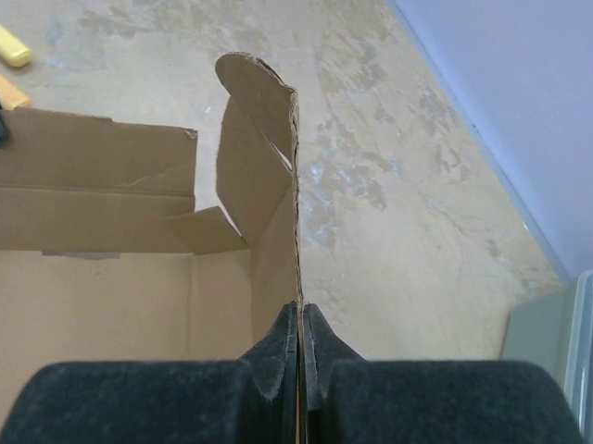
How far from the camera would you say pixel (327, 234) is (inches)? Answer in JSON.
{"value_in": 17.1}
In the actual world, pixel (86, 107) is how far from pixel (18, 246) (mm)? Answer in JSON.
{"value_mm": 162}
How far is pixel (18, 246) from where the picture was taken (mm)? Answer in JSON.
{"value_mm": 327}
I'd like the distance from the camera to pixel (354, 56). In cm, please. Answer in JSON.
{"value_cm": 53.9}
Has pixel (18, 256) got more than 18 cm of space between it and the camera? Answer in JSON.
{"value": true}
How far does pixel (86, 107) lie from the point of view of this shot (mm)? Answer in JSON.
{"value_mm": 414}
